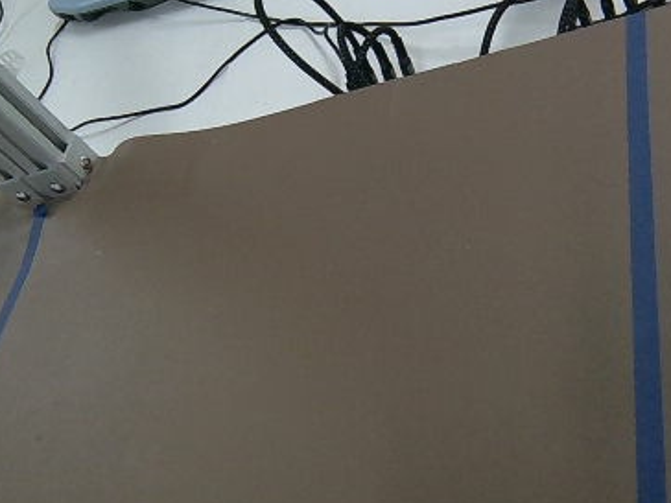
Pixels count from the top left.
the point at (150, 205) z distance from camera (cm)	54.8
depth at the point at (238, 400) (cm)	41.5
distance camera to the point at (70, 498) (cm)	43.3
the point at (614, 456)–the point at (636, 299) distance (cm)	6.8
range to the point at (614, 456) (cm)	30.9
range delta the point at (177, 11) minus the point at (104, 253) (cm)	36.6
the point at (636, 299) depth (from camera) (cm)	34.2
range the point at (238, 400) to the point at (104, 253) (cm)	17.6
